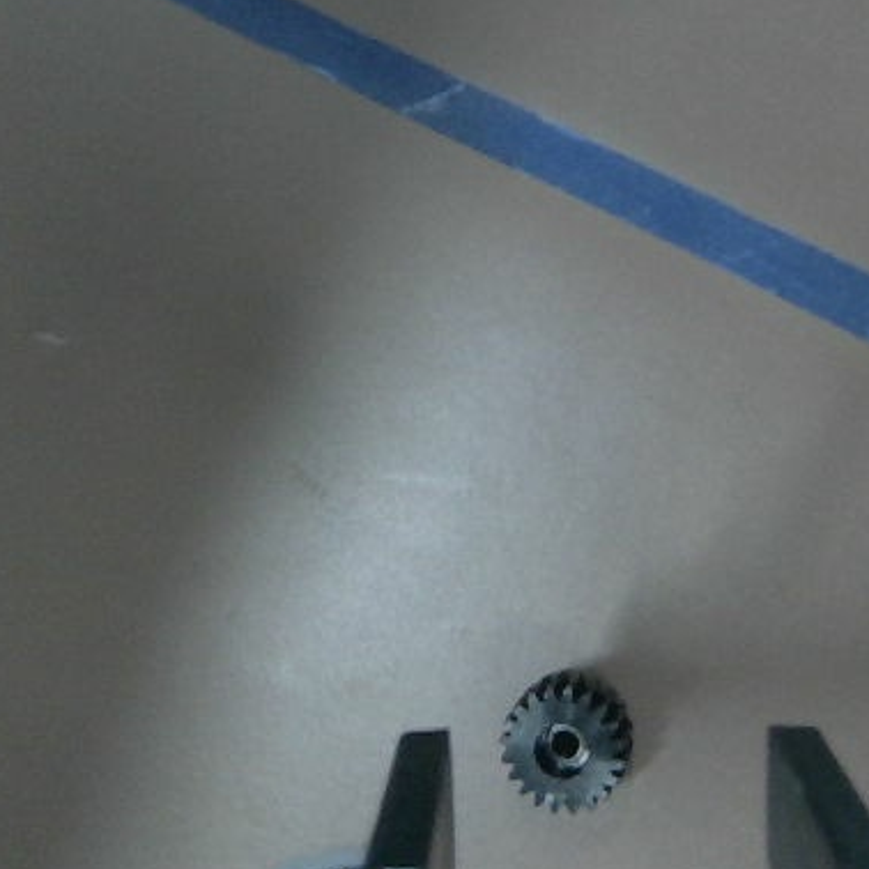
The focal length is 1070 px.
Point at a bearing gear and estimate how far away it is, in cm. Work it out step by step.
Location: (566, 732)
Edge pixels: (519, 790), (615, 694)
Apparent size = √((615 − 519)² + (790 − 694)²) = 136 px
Real size ≈ 2.4 cm
Depth = focal length × real size / apparent size = 1070 × 2.4 / 136 = 18.9 cm
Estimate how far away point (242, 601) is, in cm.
20.4
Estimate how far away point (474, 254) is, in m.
0.19
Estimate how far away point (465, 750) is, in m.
0.19
